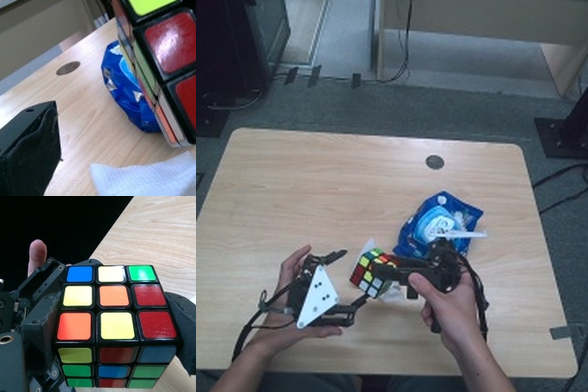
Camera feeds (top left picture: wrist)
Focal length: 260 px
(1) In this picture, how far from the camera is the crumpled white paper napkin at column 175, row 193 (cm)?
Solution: 16.3
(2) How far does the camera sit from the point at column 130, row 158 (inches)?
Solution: 9.9
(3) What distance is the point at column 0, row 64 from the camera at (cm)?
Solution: 162.5
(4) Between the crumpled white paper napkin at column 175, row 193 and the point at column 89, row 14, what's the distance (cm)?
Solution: 190.3
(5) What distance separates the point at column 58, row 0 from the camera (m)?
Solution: 1.813
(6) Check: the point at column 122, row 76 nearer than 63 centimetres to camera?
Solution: yes
